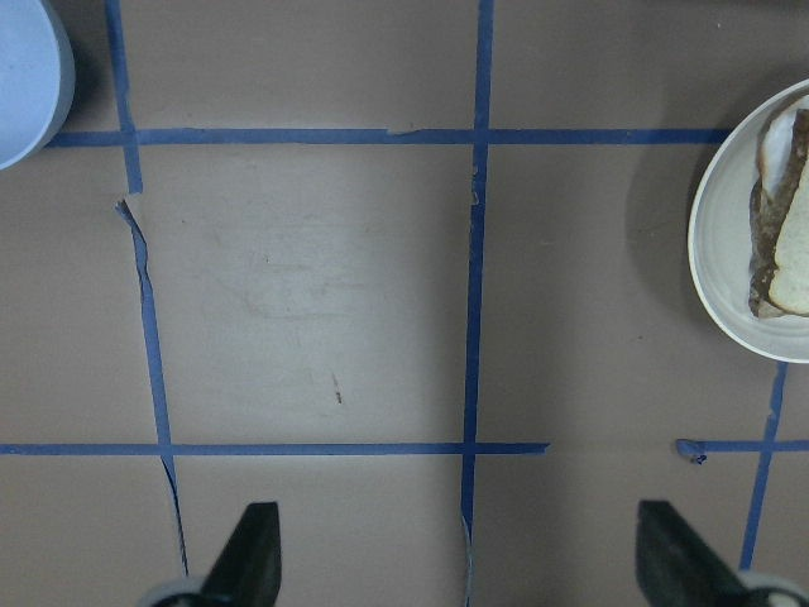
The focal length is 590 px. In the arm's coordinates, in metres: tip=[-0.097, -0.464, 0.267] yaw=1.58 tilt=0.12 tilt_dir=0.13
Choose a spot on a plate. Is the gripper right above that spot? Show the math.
Plate: pixel (721, 253)
Spot straight below the gripper: (421, 295)
Offset right in the image ≈ 0.212 m
Offset up in the image ≈ 0.028 m
Image right, in the arm's axes = (cos(yaw), sin(yaw)) = (cos(1.58), sin(1.58)) = (-0.009, 1.000)
Image up, in the arm's axes = (-sin(yaw), cos(yaw)) = (-1.000, -0.009)
Move = offset right × image right + offset up × image up = 0.212 × (-0.009, 1.000) + 0.028 × (-1.000, -0.009) = (-0.030, 0.212) m
Goal = tip + move = (-0.097, -0.464) + (-0.030, 0.212) = (-0.127, -0.252) m
Length of the move = √((-0.030)² + 0.212²) = 0.214 m
Lined up (within 0.02 m)? 0.214 ≥ 0.02, so no
